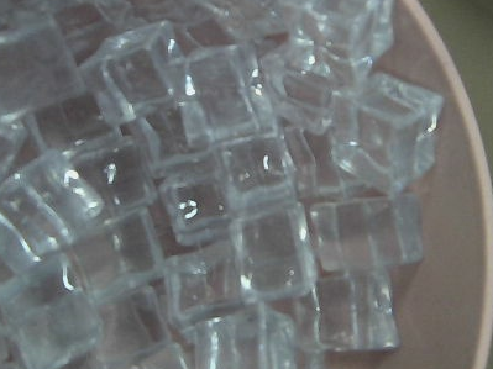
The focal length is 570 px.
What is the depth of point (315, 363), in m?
0.175
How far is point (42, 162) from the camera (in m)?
0.151
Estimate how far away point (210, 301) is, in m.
0.167
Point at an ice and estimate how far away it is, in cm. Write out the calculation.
Pixel: (363, 233)
Opposite edges: (316, 239), (419, 227)
Span in pixels = sqrt((419 - 316)^2 + (239 - 227)^2) = 104 px
True span: about 2.9 cm
Depth = focal length * true span / span in pixels = 570 * 2.9 / 104 = 15.9 cm
